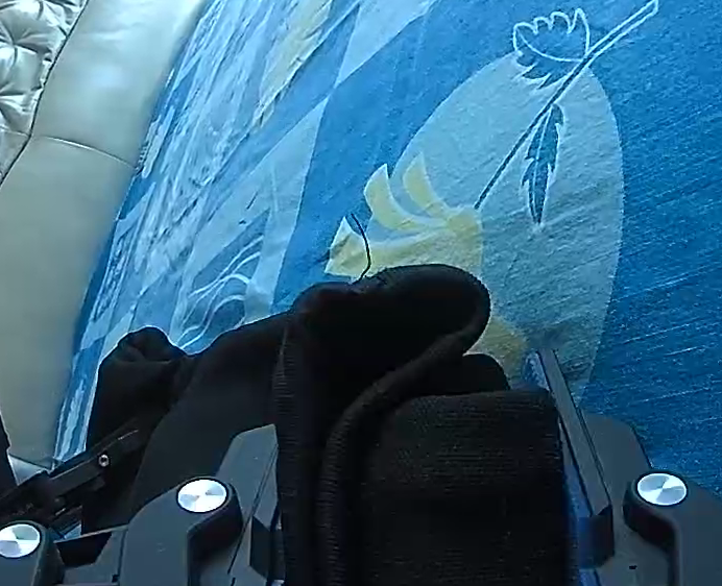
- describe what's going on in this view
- A gripper is reaching in from the bottom of the frame with a bunched-up black cloth item between its jaws. Behind it is a blue patterned sheet with pale shapes, yellow patches and a leafy stem design. A cream, leather-looking padded surface with tufting runs along the left side.
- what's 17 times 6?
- 102
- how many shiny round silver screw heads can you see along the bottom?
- Three
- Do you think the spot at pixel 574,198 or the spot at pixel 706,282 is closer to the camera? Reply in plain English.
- Checking the spot at pixel 574,198 against the spot at pixel 706,282, the one with less depth is the spot at pixel 706,282.
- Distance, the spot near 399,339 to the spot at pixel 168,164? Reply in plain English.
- A straight line from the spot near 399,339 to the spot at pixel 168,164 would be 81.1 centimetres long.
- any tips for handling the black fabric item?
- Pinch a thick fold firmly and lift slowly so it doesn't snag or drag the sheet underneath.
